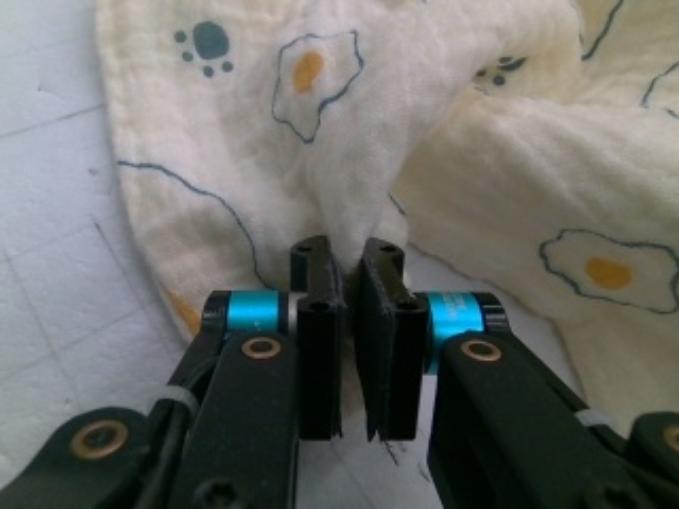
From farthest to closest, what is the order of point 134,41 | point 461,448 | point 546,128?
point 134,41 → point 546,128 → point 461,448

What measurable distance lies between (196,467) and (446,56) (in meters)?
0.080

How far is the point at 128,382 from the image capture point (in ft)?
0.302

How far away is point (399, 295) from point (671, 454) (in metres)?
0.038

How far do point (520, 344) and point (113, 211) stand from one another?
91mm

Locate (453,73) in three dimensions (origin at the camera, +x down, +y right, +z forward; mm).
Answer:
(-34, 21, 88)

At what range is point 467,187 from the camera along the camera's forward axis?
95 millimetres

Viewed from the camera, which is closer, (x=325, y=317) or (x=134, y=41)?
(x=325, y=317)

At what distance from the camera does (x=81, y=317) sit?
94 millimetres

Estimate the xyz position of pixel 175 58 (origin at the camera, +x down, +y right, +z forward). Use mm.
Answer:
(-49, -41, 111)

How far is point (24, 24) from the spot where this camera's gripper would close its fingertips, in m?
0.114

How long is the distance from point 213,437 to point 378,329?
0.106 ft

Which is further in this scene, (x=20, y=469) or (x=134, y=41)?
(x=134, y=41)

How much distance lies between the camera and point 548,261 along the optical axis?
98 mm

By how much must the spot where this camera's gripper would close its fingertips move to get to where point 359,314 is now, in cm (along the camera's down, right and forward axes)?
(0.3, 0.4, -3.0)

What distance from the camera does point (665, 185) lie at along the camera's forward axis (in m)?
0.080

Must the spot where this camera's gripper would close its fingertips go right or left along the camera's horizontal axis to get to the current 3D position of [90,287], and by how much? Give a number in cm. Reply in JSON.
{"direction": "left", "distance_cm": 5.4}

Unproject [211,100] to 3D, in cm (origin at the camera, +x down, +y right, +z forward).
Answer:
(-3.8, -3.1, 11.0)

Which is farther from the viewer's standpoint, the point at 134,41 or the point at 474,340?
the point at 134,41

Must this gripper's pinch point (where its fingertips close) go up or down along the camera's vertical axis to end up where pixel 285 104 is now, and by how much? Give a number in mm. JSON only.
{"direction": "up", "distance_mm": 40}

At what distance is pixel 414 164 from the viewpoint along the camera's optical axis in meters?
0.099

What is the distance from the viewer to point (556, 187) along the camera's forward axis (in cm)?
8.6

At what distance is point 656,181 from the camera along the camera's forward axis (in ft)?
0.264

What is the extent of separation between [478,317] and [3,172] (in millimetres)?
109

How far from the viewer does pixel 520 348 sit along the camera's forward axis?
2.96 inches

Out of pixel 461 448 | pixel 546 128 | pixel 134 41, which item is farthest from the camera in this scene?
pixel 134 41

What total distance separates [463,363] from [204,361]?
38mm
